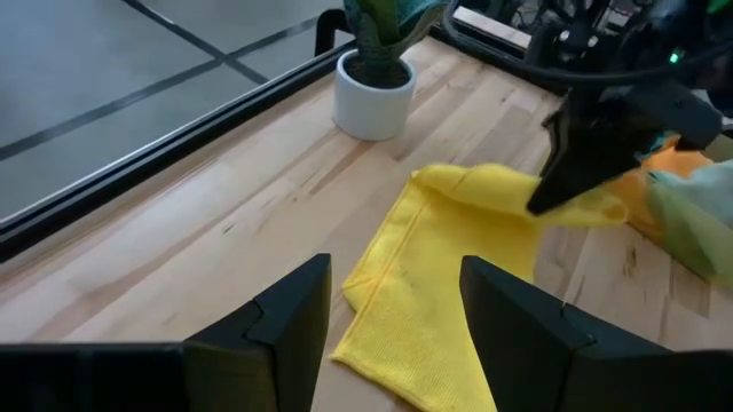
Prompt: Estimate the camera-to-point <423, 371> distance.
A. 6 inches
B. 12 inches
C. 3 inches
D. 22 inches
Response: B.

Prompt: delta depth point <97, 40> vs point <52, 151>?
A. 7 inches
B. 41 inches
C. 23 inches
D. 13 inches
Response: C.

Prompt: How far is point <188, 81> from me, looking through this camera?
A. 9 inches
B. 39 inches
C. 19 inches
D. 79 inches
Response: D.

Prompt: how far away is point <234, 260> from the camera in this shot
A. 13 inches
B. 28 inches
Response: A.

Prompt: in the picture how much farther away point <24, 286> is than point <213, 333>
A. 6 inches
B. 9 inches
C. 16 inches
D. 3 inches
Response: B.

